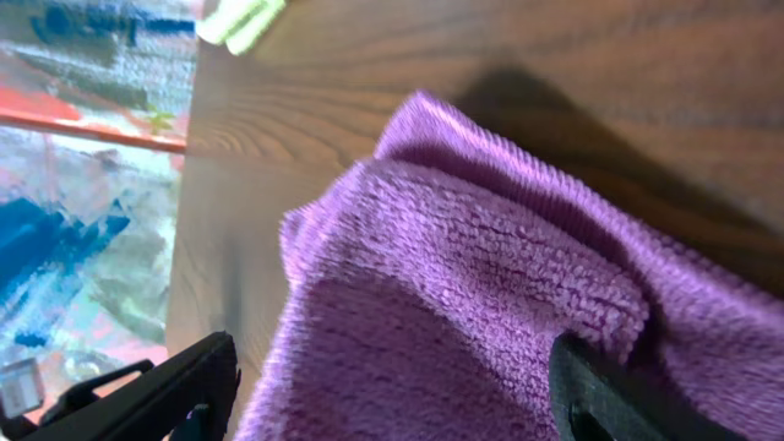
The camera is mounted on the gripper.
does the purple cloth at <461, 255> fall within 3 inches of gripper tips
Yes.

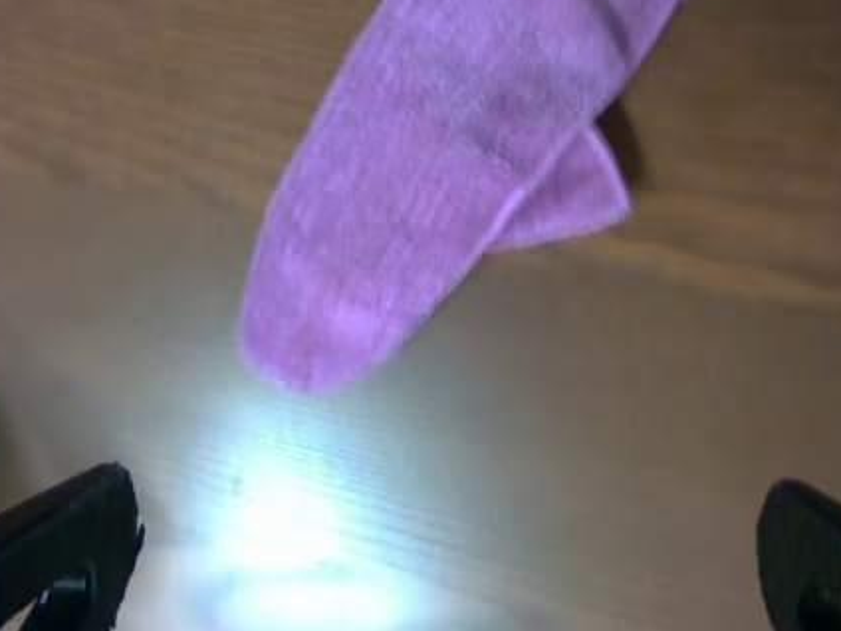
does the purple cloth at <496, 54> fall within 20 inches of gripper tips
Yes.

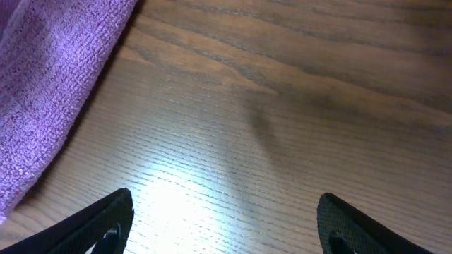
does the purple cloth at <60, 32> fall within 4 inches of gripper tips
No.

